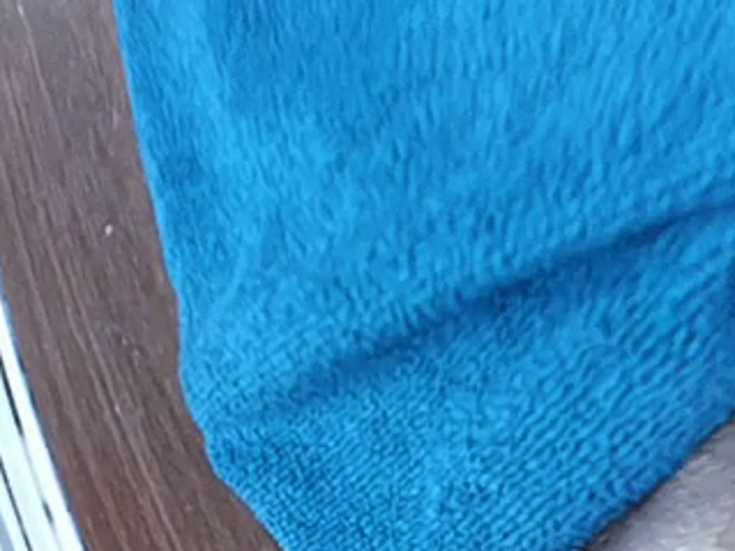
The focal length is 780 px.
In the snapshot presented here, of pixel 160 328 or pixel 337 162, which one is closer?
pixel 337 162

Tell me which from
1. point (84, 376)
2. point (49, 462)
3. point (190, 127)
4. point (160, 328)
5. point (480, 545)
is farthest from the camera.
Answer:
point (49, 462)

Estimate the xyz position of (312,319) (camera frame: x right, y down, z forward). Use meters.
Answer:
(-0.007, 0.005, 0.097)

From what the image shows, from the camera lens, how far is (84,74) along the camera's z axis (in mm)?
178

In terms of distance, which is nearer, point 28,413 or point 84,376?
point 84,376

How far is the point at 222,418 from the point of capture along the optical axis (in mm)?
111

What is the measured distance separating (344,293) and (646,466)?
0.040 metres

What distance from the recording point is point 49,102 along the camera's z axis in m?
0.192

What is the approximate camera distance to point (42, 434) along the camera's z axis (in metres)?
0.214

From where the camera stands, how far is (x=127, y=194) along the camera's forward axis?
16.6 cm

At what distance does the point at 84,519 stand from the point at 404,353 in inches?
5.93

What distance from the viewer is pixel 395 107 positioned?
0.303ft

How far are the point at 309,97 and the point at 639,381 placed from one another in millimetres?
58

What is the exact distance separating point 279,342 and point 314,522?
1.03 inches

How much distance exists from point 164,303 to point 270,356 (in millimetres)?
65

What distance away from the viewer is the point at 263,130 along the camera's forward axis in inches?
4.33

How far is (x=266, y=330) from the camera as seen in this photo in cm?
10.3

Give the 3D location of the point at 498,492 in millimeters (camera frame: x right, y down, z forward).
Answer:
(14, 24, 84)

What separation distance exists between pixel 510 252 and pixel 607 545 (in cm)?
4.5

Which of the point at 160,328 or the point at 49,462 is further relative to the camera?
the point at 49,462

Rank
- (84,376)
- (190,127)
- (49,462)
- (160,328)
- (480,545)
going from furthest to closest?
(49,462) → (84,376) → (160,328) → (190,127) → (480,545)

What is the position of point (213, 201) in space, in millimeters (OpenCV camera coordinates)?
(-24, -11, 119)

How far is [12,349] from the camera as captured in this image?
223mm
